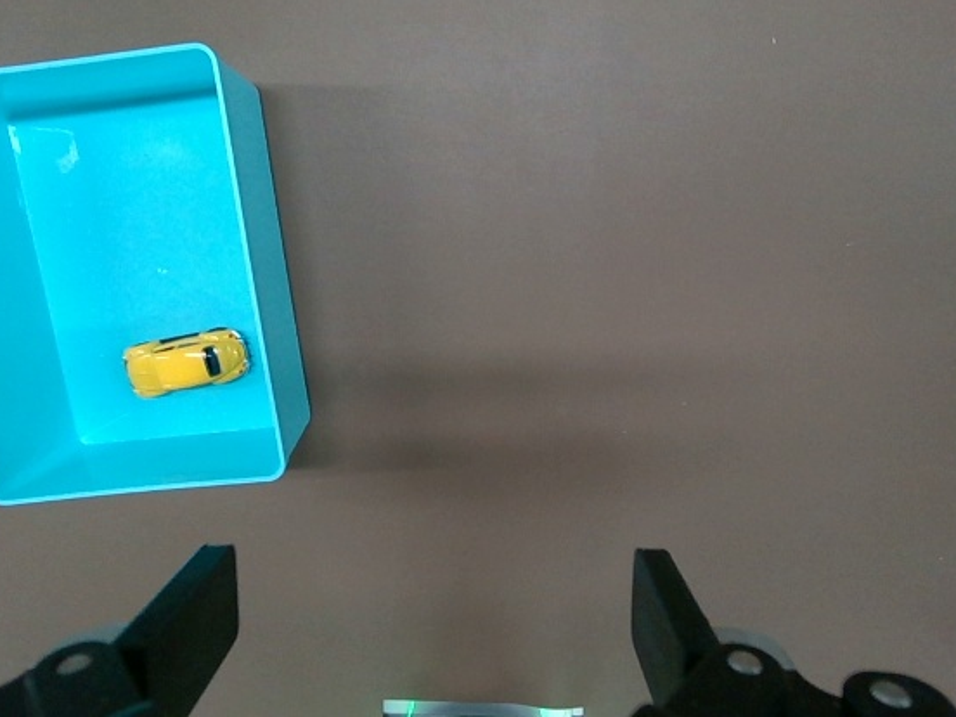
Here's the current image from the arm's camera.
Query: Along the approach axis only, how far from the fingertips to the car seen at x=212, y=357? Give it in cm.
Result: 39.0
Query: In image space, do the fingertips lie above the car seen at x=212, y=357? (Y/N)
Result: N.
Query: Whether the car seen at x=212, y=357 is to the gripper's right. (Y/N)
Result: N.
